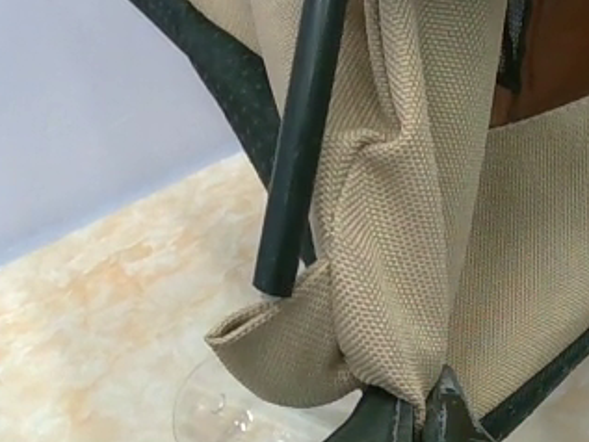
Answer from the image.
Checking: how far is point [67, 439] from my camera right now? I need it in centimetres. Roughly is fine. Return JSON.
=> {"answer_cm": 49}
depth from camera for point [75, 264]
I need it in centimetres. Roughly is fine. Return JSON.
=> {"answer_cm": 66}
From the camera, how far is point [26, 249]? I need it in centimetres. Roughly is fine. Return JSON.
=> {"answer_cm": 70}
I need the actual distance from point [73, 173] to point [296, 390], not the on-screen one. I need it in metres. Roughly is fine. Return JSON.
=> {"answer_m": 0.61}
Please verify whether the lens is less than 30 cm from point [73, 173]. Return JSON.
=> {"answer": false}
